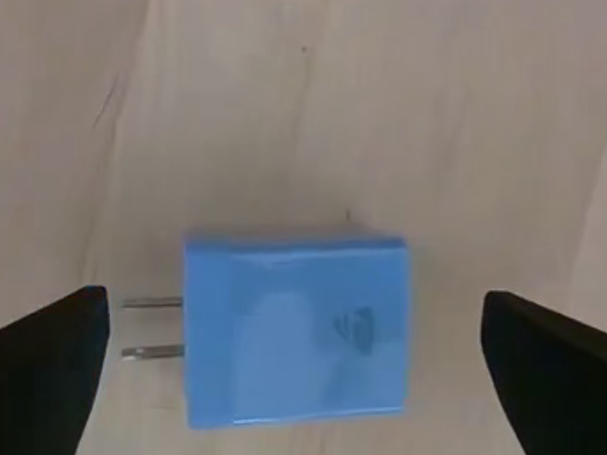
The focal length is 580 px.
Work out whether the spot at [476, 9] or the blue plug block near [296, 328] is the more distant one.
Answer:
The spot at [476, 9].
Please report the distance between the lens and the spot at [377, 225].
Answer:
16.9 centimetres.
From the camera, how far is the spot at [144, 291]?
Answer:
15.6 centimetres.
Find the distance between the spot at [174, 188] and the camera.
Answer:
15.5 centimetres.
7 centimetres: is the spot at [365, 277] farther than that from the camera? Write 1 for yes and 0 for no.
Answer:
1
